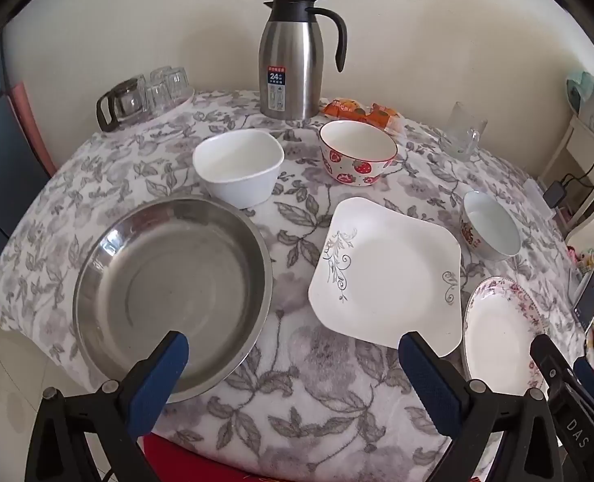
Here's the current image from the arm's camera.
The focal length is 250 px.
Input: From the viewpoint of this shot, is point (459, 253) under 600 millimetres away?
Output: Yep.
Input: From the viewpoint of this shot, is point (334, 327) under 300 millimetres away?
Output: Yep.
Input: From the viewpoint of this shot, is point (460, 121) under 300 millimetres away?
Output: Nope.
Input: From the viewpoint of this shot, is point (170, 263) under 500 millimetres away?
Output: Yep.
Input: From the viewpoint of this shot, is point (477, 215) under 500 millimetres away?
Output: Yep.
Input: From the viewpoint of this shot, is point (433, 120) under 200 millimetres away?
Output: Nope.
